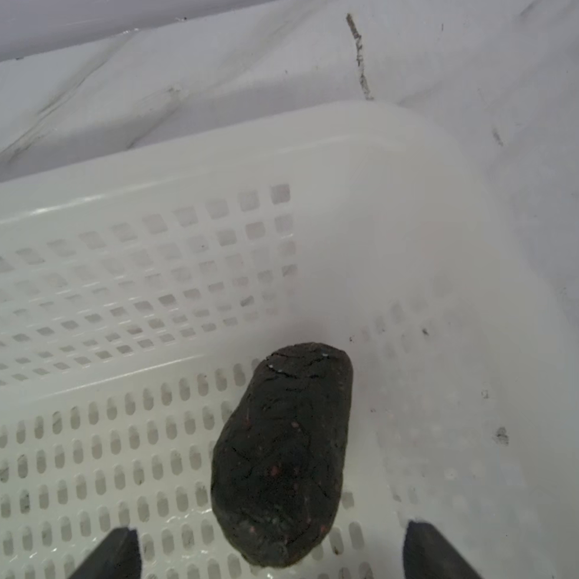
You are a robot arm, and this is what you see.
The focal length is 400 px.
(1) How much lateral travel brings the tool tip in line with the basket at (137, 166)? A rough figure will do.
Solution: Left: 4 cm.
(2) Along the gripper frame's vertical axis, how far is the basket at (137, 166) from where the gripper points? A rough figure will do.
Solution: Up: 7 cm.
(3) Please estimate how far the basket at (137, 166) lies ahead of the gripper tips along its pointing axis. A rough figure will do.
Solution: Approximately 6 cm.
